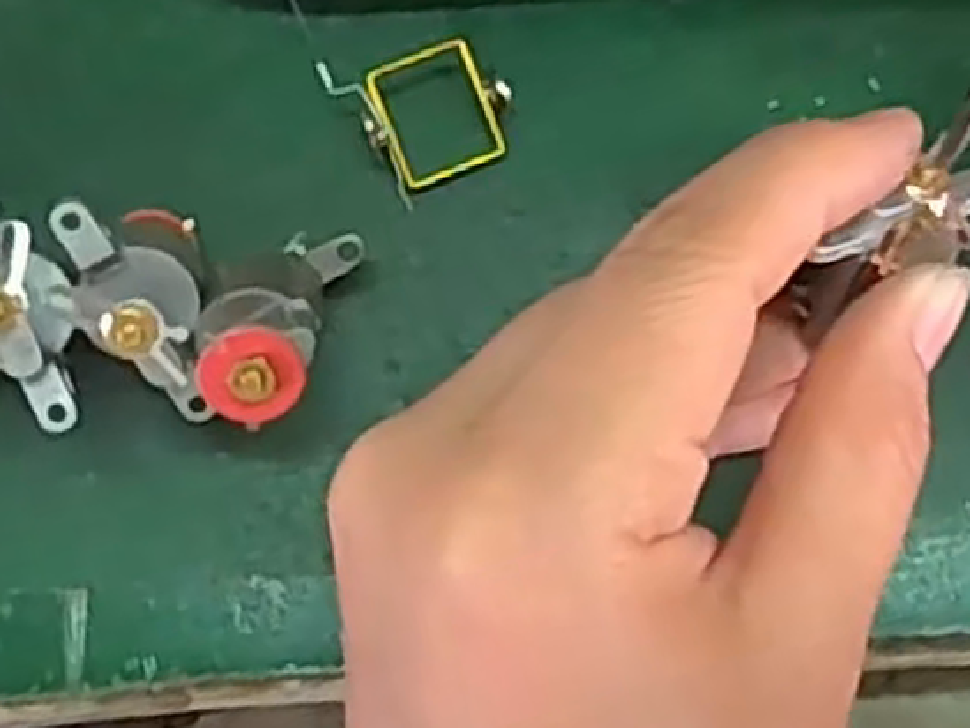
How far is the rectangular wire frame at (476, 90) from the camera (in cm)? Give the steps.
Opposite edges: (369, 142), (510, 88)
Actual size ≈ 2.4 cm
Apparent size = sqrt((510 - 369)^2 + (142 - 88)^2) = 151 px
Focal length ≈ 1390 px
Distance from the camera = focal length * actual size / apparent size = 1390 * 2.4 / 151 = 22.1 cm
